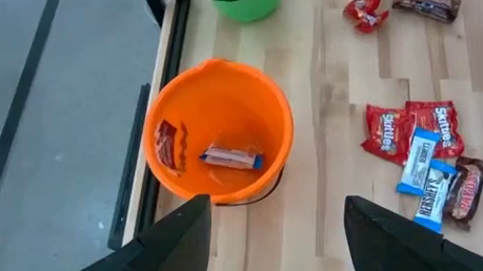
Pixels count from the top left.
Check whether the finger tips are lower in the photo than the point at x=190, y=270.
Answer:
No.
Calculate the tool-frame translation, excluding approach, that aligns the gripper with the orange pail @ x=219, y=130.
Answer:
Left: 5.3 centimeters; down: 8.7 centimeters.
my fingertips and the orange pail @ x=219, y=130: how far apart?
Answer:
About 39.4 centimeters.
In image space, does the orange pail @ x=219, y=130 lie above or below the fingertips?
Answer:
Above.
